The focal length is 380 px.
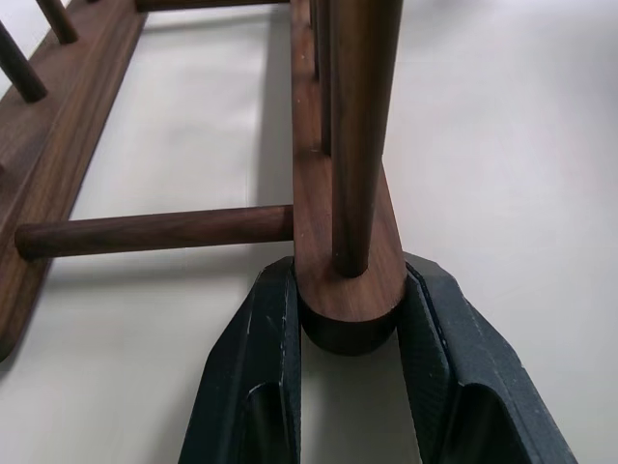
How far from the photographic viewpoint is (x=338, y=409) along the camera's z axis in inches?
3.41

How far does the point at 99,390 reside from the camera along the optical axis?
0.09 meters

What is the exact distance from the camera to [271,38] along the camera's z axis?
189mm

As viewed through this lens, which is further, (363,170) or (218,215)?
(218,215)

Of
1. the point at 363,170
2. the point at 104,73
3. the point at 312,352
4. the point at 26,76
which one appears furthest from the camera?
the point at 104,73

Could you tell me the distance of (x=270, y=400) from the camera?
6.2 centimetres

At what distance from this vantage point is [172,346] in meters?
0.10

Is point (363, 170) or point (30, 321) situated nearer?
point (363, 170)

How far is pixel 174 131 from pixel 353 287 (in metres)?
0.11

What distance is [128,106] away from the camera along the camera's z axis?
16.6 centimetres

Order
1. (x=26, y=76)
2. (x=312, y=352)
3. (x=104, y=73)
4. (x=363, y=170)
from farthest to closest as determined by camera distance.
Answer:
(x=104, y=73), (x=26, y=76), (x=312, y=352), (x=363, y=170)

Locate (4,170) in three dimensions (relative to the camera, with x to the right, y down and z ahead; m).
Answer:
(-0.093, -0.019, 0.114)

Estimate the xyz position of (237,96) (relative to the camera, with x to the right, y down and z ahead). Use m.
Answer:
(-0.031, -0.060, 0.164)

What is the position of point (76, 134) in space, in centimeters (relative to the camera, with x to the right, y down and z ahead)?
(-8.5, -3.7, 13.9)

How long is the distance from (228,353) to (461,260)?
7.5 centimetres

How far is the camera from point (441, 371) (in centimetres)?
6.2

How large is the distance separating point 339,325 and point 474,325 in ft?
0.08

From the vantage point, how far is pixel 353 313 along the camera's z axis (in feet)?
0.25

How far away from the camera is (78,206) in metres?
0.13

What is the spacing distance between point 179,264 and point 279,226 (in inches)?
1.40

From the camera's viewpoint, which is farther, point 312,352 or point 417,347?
point 312,352

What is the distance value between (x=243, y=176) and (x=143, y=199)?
1.40 inches

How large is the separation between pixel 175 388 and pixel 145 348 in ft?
0.05
